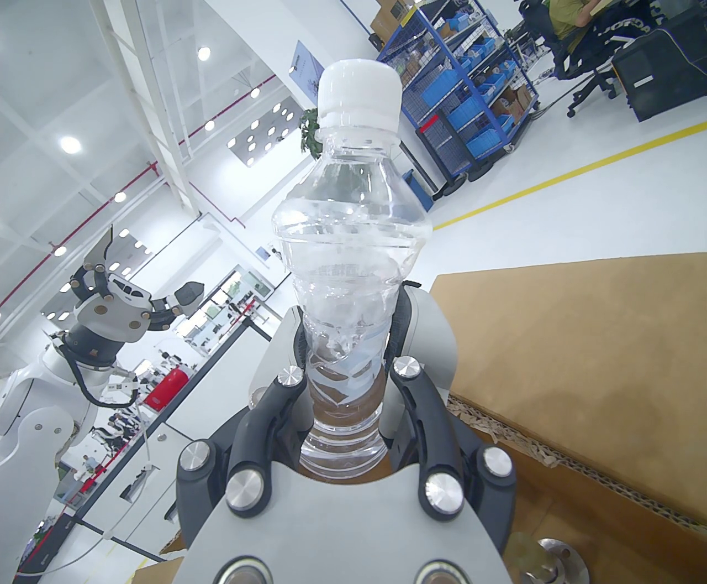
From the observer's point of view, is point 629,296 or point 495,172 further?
point 495,172

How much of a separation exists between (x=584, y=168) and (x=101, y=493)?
276.6cm

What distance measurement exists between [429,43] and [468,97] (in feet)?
2.414

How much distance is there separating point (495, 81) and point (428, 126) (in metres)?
0.931

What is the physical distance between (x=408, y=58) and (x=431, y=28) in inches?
16.15

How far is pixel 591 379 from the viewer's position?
0.143 metres

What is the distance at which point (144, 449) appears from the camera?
0.685 m

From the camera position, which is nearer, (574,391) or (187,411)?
(574,391)

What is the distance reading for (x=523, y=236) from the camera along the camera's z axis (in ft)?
5.358

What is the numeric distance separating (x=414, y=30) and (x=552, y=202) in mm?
2657

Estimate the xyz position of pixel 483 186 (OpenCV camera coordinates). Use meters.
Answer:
(1.464, -1.190, 2.724)

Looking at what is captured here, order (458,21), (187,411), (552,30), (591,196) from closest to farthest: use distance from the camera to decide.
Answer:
(187,411), (591,196), (552,30), (458,21)

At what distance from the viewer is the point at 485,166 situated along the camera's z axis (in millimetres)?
2999

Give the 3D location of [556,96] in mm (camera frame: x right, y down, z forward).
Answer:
(2628, -2530, 2989)

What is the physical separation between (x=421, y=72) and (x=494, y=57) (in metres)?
1.010

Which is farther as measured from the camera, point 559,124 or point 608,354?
point 559,124

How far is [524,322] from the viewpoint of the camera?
196mm

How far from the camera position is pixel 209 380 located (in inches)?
29.23

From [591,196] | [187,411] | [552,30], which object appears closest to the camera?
[187,411]

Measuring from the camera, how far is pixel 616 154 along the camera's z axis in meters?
1.485

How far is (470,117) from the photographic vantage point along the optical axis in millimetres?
2865

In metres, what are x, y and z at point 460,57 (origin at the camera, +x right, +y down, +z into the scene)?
(1.336, -2.768, 2.795)

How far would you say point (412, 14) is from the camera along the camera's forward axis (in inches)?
96.16
